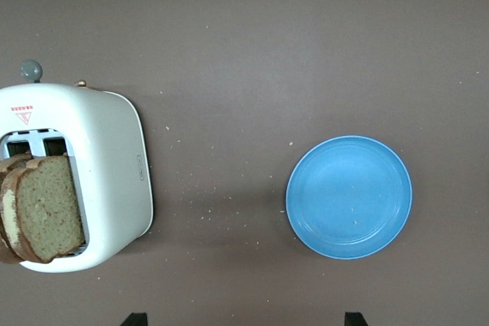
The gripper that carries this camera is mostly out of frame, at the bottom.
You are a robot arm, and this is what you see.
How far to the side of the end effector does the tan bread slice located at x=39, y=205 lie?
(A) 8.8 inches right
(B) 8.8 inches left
(B)
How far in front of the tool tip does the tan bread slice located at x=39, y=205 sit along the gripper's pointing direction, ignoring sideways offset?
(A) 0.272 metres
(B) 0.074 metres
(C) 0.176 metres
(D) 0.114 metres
(C)
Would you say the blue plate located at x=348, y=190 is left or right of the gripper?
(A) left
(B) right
(B)
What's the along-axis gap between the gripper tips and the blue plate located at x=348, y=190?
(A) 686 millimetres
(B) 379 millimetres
(B)
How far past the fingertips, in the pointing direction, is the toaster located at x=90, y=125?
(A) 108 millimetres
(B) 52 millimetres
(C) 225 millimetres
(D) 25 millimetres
(C)
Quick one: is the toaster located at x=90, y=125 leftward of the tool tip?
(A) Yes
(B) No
(A)
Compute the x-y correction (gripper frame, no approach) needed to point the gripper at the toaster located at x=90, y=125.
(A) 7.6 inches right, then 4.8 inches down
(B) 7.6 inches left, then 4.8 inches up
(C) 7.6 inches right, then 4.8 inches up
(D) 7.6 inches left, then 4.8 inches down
(B)
